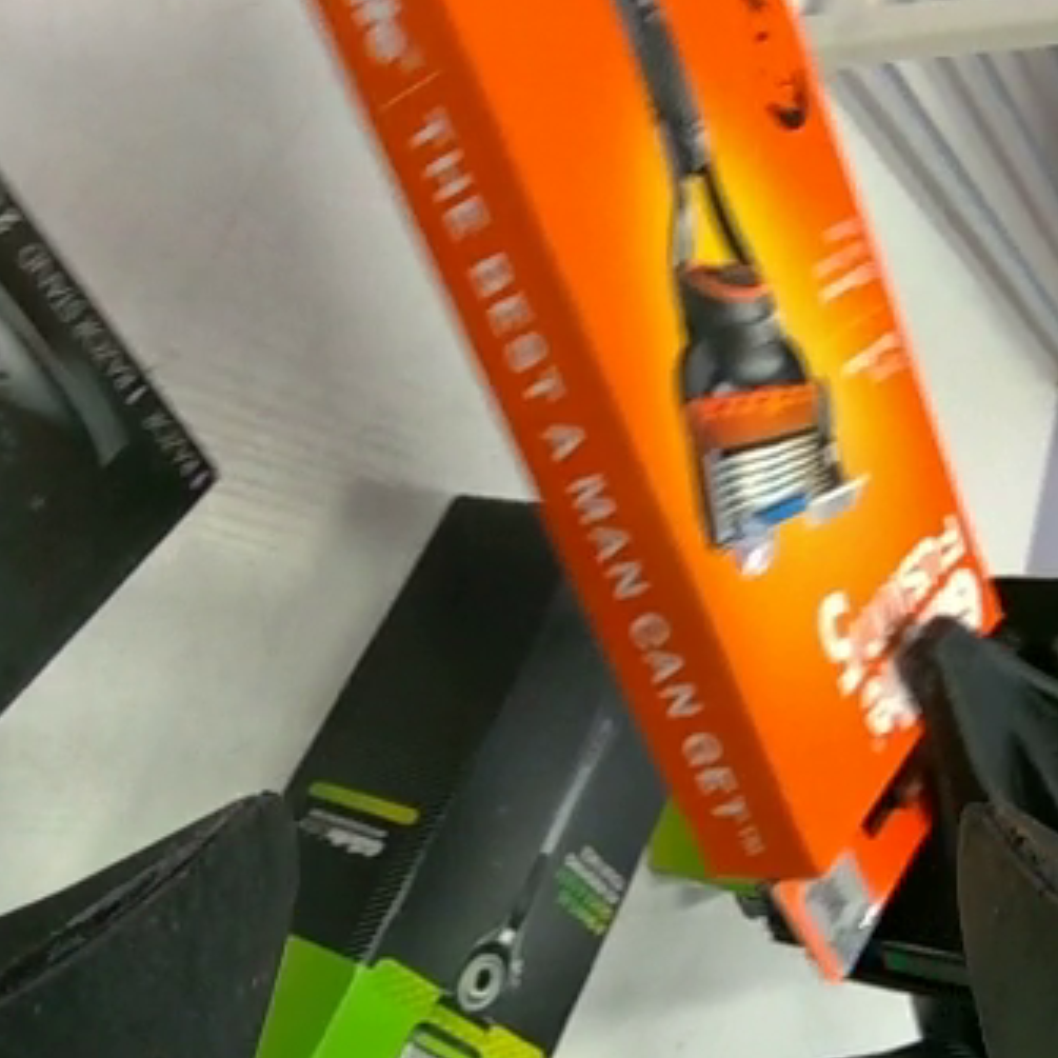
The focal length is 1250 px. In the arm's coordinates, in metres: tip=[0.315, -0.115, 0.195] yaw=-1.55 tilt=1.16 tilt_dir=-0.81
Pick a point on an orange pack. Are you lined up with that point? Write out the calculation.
Orange pack: pixel (585, 77)
Going straight down, the gripper lands at: (23, 688)
Offset right in the image ≈ 0.039 m
Offset up in the image ≈ 0.094 m
Image right, in the arm's axes = (cos(yaw), sin(yaw)) = (cos(-1.55), sin(-1.55)) = (0.021, -1.000)
Image up, in the arm's axes = (-sin(yaw), cos(yaw)) = (1.000, 0.021)
Move = offset right * image right + offset up * image up = 0.039 * (0.021, -1.000) + 0.094 * (1.000, 0.021) = (0.095, -0.037) m
Goal = tip + move = (0.315, -0.115) + (0.095, -0.037) = (0.410, -0.152) m
Distance to move = sqrt(0.095^2 + (-0.037)^2) = 0.102 m
Lined up (within 0.02 m)? 0.102 >= 0.02, so no
